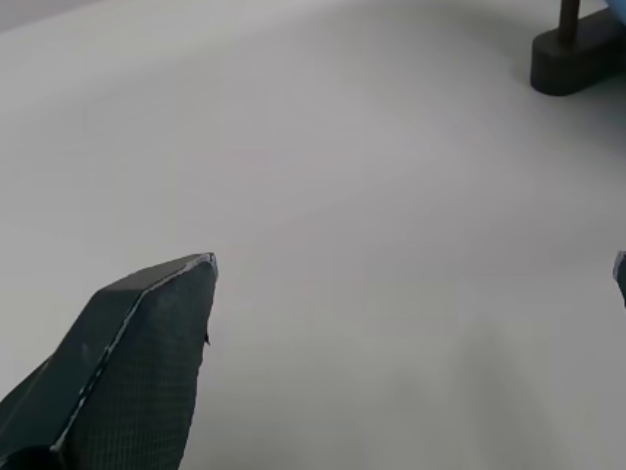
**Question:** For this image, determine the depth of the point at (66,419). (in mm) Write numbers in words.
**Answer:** Sixty millimetres

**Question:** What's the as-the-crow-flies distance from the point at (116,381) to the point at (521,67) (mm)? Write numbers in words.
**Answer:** Two hundred forty millimetres

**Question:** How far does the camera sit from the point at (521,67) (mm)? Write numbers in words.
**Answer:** Two hundred fifty-six millimetres

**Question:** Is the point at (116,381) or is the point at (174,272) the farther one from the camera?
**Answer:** The point at (174,272)

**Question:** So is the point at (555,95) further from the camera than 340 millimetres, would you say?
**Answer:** No

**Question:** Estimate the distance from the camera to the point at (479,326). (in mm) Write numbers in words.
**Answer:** One hundred forty-nine millimetres

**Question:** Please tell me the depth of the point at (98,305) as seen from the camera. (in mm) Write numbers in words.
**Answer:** Seventy-five millimetres

